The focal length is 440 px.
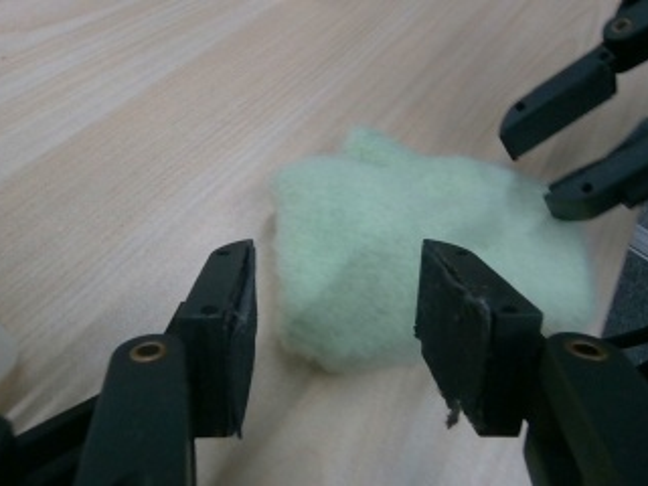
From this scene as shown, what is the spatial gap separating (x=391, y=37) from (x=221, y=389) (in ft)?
0.668

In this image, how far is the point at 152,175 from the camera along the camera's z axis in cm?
15.0

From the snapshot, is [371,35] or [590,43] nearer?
[371,35]

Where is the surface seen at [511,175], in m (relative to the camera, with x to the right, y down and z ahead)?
(0.069, -0.025, 0.166)

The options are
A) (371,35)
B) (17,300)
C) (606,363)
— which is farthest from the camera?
(371,35)

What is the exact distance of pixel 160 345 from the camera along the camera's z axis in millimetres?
68

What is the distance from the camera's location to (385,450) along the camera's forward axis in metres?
0.126

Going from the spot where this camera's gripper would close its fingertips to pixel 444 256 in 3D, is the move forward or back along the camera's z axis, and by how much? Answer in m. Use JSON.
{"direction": "back", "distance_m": 0.023}

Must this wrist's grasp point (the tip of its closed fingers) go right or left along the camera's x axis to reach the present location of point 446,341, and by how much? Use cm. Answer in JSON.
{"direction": "right", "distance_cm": 1.9}

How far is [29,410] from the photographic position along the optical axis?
107 millimetres

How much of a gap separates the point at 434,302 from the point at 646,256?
51.21 inches

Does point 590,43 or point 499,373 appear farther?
point 590,43

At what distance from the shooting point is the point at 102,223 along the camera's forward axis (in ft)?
0.447

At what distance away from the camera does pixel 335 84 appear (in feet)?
0.640

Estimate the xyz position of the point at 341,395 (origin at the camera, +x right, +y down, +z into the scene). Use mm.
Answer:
(5, 45, 130)

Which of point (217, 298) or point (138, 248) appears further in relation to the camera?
point (138, 248)

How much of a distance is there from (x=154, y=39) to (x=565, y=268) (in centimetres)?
18.3

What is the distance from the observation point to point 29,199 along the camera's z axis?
0.134m

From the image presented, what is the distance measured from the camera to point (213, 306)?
7.3cm

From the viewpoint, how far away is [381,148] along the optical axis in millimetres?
166

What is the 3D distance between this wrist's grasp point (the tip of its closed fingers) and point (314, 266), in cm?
2.1

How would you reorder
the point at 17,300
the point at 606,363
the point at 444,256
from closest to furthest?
the point at 606,363
the point at 444,256
the point at 17,300

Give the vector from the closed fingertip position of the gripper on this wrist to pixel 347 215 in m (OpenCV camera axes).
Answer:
(0.003, -0.016, 0.026)

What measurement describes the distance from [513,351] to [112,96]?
160 mm

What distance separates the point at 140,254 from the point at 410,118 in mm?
128

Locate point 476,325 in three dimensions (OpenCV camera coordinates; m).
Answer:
(0.025, 0.014, 0.074)

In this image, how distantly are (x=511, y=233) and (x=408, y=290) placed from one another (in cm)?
5.8
